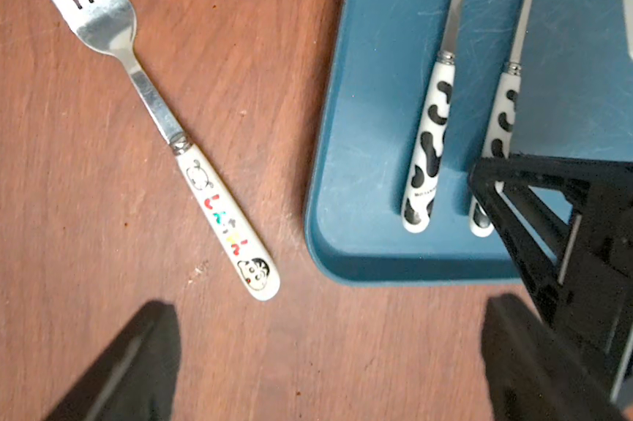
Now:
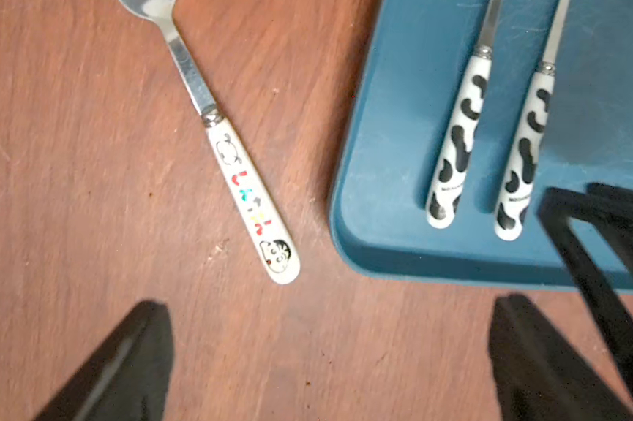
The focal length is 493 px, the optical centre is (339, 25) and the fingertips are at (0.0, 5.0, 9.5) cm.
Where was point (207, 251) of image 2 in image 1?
[187, 275]
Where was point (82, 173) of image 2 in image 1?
[55, 210]
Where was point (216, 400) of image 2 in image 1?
[207, 418]
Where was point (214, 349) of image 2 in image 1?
[202, 368]
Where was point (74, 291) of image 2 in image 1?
[56, 325]
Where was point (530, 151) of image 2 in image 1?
[502, 151]
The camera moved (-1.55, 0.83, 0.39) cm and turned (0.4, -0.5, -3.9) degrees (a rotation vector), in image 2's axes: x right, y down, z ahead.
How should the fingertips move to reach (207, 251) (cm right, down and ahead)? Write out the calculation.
Same point in image 1: (187, 275)
Lens distortion: small
Without the rotation = (187, 275) rotated by (-0.4, 0.5, 3.9) degrees = (174, 268)
Shift in x = 174 − 207 = -33 px
Pixels from centre = 174 − 339 = -165 px
Depth = (focal length × move right − pixels from centre × move ahead) ÷ shift = (493 × (-1.55) − (-165) × 0.39) ÷ (-33) = (-764.15 − (-64.35)) ÷ (-33) = -699.8 ÷ (-33) = 21.2 cm
Right of the camera ≈ -5.7 cm
Down from the camera ≈ 9.1 cm
From the fingertips = (right, down, depth) − fingertips = (-5.7, 9.1, 21.2) − (0.0, 5.0, 9.5) = (-5.7, 4.1, 11.7) cm
Is that point where the fingertips would close? no
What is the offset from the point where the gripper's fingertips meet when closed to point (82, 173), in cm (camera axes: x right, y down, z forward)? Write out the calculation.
Same point in image 1: (55, 210)
Lens distortion: small
Without the rotation = (55, 210) rotated by (-0.4, 0.5, 3.9) degrees = (48, 193)
Shift in x = 48 − 82 = -34 px
Pixels from centre = 48 − 339 = -291 px
Depth = (focal length × move right − pixels from centre × move ahead) ÷ shift = (493 × (-1.55) − (-291) × 0.39) ÷ (-34) = (-764.15 − (-113.49)) ÷ (-34) = -650.66 ÷ (-34) = 19.1 cm
Right of the camera ≈ -10.0 cm
Down from the camera ≈ 5.4 cm
From the fingertips = (right, down, depth) − fingertips = (-10.0, 5.4, 19.1) − (0.0, 5.0, 9.5) = (-10.0, 0.4, 9.6) cm
Is that point where the fingertips would close? no
